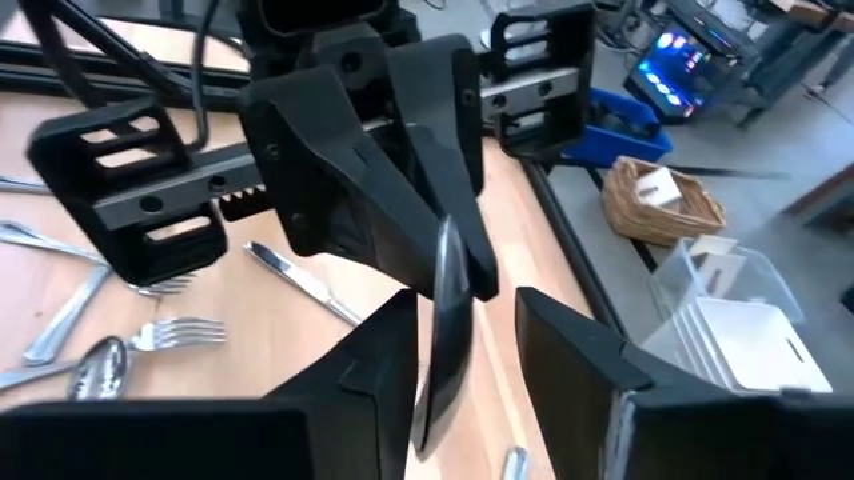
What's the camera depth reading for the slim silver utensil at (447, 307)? 8 cm
